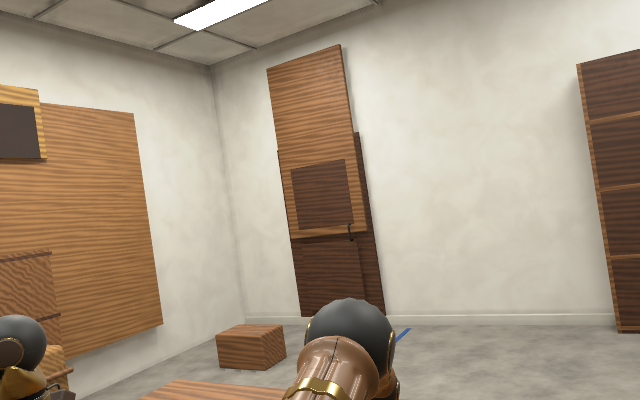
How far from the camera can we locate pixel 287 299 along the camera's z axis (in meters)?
5.73

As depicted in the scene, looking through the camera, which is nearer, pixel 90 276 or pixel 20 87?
pixel 20 87

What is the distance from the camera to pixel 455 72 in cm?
456.1

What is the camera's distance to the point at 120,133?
15.337 ft

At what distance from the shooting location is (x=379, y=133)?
196.66 inches

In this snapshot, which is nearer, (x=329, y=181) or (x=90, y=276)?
(x=90, y=276)

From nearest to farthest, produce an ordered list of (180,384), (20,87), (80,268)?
1. (180,384)
2. (20,87)
3. (80,268)

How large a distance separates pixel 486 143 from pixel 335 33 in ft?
6.75

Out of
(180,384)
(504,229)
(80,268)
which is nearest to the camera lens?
(180,384)

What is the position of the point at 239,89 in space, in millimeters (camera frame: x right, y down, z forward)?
(-1016, -1394, 5898)

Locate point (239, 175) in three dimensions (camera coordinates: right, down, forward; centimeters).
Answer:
(-103.1, -31.4, 598.5)

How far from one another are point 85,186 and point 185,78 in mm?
2050

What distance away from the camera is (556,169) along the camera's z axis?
4.17m

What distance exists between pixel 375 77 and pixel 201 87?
2314 mm

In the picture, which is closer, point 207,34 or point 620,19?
point 620,19

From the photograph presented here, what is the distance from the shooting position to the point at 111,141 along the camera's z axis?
4574 millimetres

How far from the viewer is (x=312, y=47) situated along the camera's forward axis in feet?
17.51

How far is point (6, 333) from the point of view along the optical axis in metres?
0.51

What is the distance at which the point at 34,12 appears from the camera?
160.58 inches

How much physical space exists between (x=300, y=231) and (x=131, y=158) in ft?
6.53

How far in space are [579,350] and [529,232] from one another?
114.9cm

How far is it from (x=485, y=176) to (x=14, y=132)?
4.12 m

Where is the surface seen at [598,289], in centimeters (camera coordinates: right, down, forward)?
(242.5, 77.9, 407.1)
